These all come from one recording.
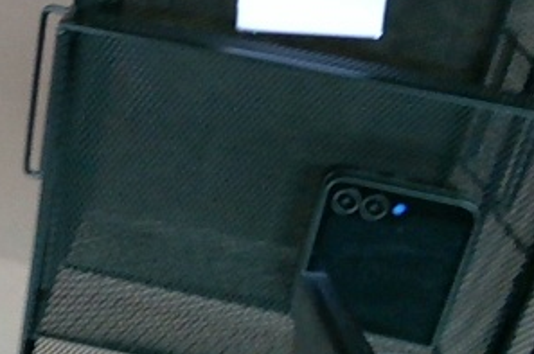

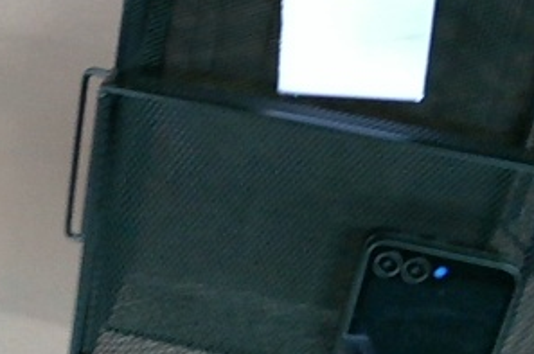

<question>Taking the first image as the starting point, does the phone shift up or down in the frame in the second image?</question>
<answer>down</answer>
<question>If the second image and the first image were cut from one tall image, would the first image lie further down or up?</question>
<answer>down</answer>
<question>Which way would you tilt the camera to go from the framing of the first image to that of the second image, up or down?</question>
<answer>up</answer>
